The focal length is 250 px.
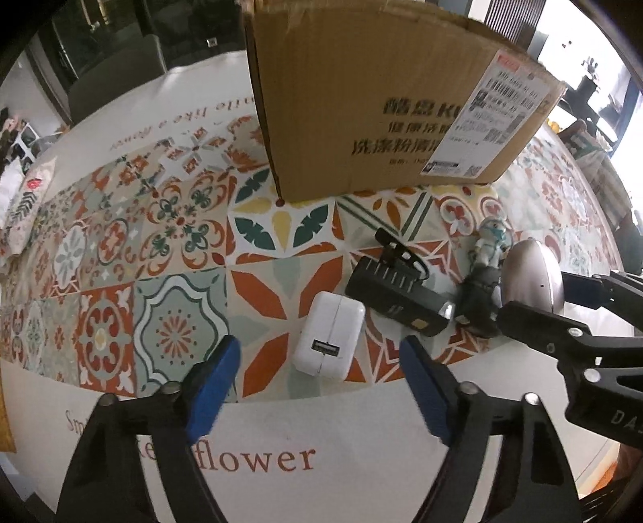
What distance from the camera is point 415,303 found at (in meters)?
0.143

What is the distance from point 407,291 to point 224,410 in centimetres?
14.7

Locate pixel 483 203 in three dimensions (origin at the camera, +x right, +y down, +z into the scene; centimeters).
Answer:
(16.8, -7.2, 20.4)

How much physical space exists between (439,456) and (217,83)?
21.05 inches

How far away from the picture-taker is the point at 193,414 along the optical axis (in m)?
0.059

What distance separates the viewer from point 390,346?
161 mm

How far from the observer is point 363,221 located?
19.3 cm

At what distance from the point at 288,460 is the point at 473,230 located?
0.241 metres

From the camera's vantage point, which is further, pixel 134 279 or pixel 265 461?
pixel 134 279

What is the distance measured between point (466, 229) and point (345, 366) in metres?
0.167

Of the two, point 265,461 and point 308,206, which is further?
point 308,206

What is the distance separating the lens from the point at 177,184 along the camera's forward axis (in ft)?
0.684

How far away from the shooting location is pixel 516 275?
0.326ft

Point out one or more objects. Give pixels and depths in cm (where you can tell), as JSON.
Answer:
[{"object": "egg", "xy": [533, 278]}, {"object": "cardboard box", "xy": [362, 101], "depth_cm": 10.9}, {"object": "black charger block", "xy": [398, 302], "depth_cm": 14.6}, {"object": "patterned mat", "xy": [161, 250], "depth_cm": 18.3}, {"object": "white USB adapter", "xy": [330, 338], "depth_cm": 11.9}, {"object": "figurine", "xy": [490, 241], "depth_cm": 16.9}]

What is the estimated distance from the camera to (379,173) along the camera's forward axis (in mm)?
176

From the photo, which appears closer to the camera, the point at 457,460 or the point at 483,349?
the point at 457,460

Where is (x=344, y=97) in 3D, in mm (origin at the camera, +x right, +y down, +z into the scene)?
(13, -92, 105)

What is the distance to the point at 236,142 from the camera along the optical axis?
0.227 meters
